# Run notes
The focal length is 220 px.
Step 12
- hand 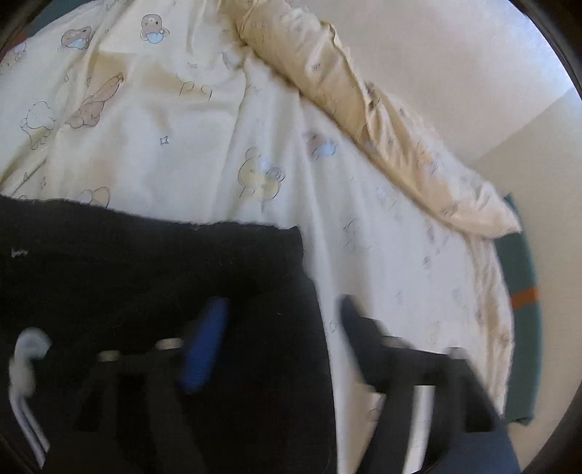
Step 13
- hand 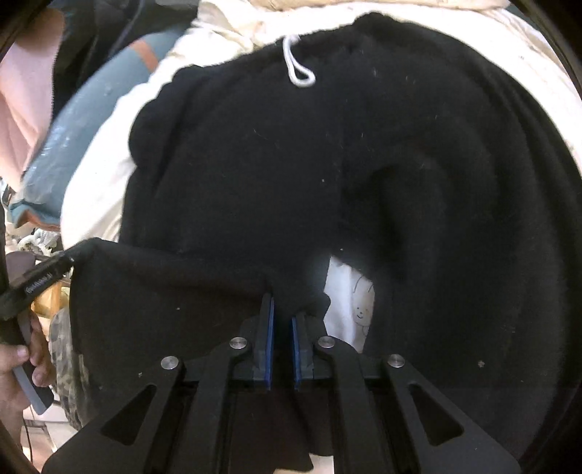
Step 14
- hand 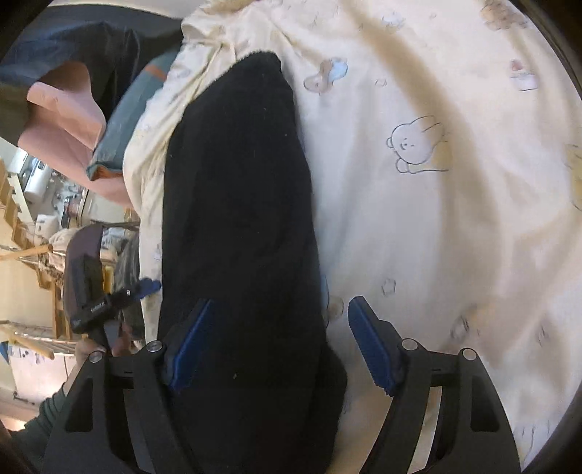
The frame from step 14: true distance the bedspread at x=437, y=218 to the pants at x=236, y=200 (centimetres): 15.2
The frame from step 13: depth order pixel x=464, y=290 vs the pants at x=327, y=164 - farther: pants at x=327, y=164
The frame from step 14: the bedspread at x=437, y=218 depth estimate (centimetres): 9.4
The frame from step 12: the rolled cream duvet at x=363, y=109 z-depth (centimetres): 29.0
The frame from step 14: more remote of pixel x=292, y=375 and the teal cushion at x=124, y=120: teal cushion at x=124, y=120
